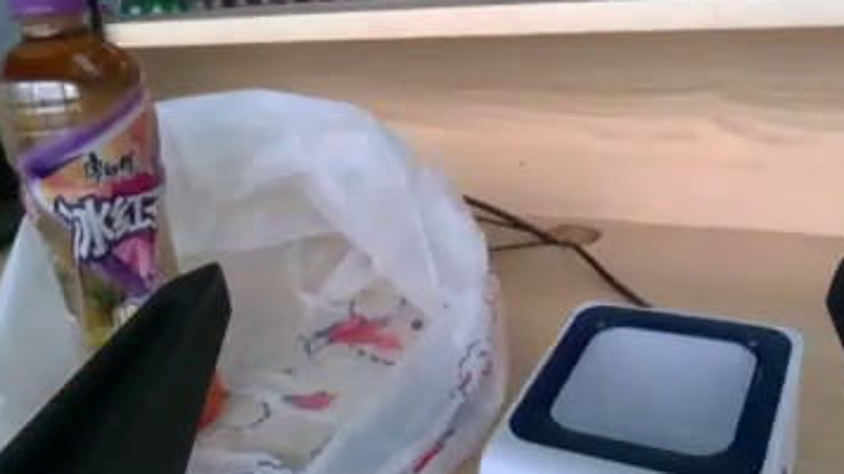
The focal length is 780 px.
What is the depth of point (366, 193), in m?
0.468
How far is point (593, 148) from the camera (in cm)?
58.9
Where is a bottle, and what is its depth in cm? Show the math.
Location: (72, 105)
Edge pixels: (20, 173), (154, 126)
Apparent span = √((154 − 20)² + (173 − 126)²) = 142 px
Actual span ≈ 5.8 cm
Distance from the camera = focal length × actual span / apparent span = 780 × 5.8 / 142 = 31.9 cm
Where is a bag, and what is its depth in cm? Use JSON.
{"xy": [363, 361], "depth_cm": 44.8}
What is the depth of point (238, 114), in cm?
46.8
